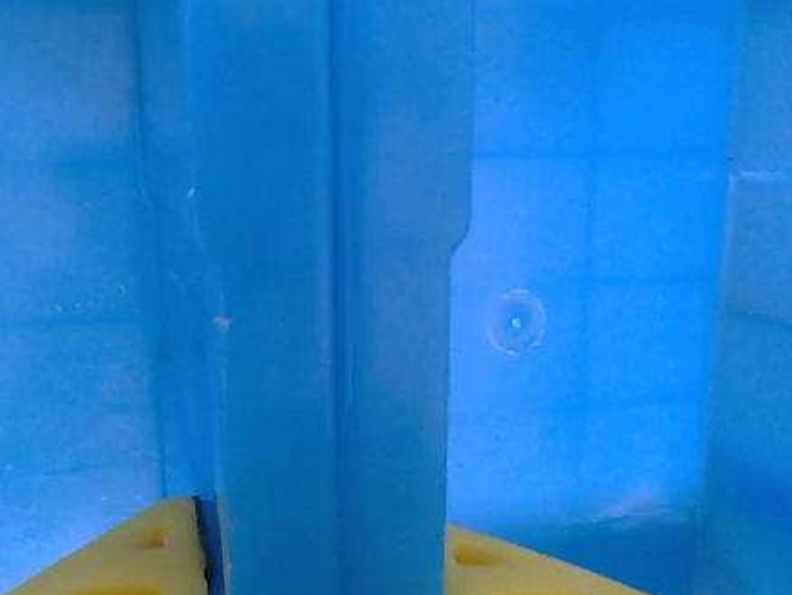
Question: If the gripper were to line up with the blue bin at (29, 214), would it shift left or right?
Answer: Pretty sure it's left.

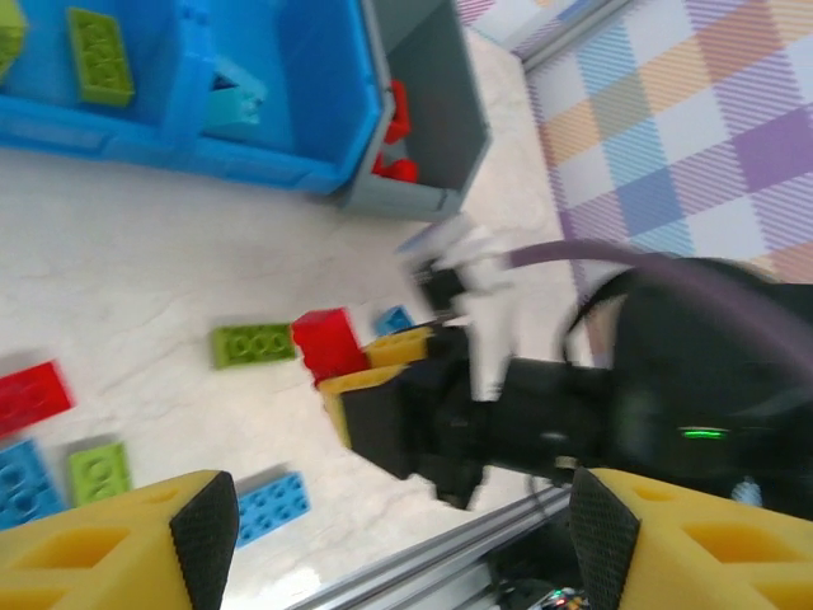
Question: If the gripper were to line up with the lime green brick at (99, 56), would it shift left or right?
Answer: Pretty sure it's left.

